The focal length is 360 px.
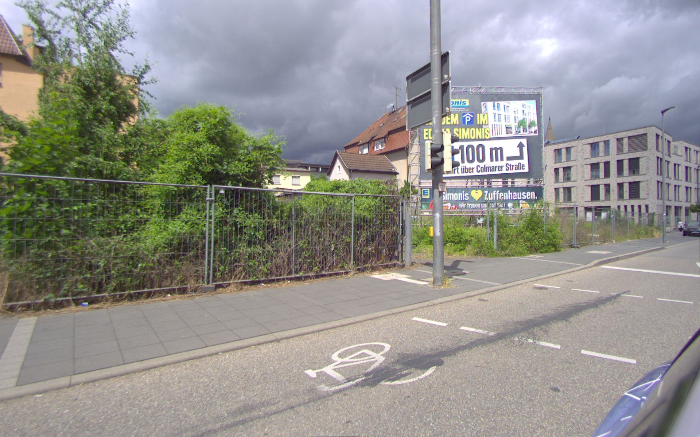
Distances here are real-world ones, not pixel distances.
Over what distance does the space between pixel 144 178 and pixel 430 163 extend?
5930 millimetres

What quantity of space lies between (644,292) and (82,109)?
12.7 m

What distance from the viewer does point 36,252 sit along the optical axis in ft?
17.8

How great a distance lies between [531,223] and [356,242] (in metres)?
9.16

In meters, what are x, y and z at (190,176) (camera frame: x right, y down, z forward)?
(-3.15, -0.75, 7.33)

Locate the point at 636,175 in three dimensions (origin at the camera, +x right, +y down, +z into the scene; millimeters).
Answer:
(42665, -5464, 53118)

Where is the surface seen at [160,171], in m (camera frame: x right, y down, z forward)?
(-4.01, -0.89, 7.88)

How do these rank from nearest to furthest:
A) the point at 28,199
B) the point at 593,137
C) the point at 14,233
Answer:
the point at 14,233, the point at 28,199, the point at 593,137

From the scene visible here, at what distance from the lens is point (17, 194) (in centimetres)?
548

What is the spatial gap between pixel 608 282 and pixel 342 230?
6.22 meters

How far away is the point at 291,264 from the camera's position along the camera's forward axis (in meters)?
7.98

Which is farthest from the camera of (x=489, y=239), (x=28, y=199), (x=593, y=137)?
(x=593, y=137)

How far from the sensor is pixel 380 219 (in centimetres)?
974

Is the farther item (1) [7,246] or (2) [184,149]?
(2) [184,149]

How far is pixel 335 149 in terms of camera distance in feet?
97.9

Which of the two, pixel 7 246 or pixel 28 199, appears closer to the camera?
pixel 7 246

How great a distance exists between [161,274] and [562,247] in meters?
15.0

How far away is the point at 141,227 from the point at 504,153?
15.5m

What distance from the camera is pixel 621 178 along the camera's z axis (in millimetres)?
54800

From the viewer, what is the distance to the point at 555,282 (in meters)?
8.20

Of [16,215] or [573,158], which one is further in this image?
[573,158]

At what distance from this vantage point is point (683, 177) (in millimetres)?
59032

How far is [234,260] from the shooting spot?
24.8 ft
